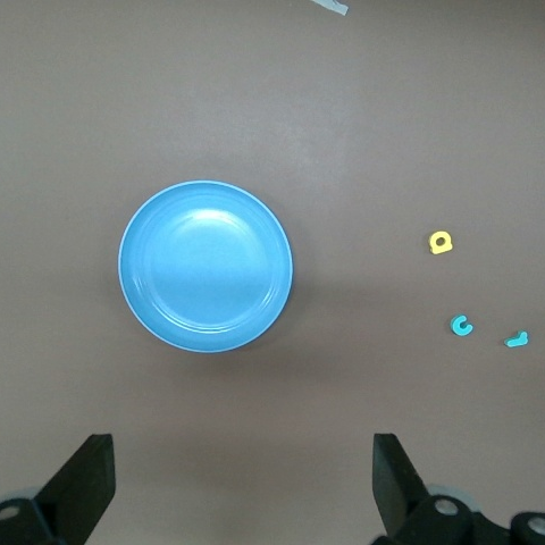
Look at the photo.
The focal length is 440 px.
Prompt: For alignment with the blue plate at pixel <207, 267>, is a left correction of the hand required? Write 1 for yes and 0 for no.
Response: 1

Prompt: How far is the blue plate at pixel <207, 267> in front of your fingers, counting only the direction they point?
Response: Only counting the approach direction, the blue plate at pixel <207, 267> is forward of the fingertip plane by 35.8 cm.

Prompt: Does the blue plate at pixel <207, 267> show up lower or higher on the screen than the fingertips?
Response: The blue plate at pixel <207, 267> is higher in the photo.

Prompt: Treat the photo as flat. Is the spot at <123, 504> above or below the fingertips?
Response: In the photo, the spot at <123, 504> is below the fingertips.

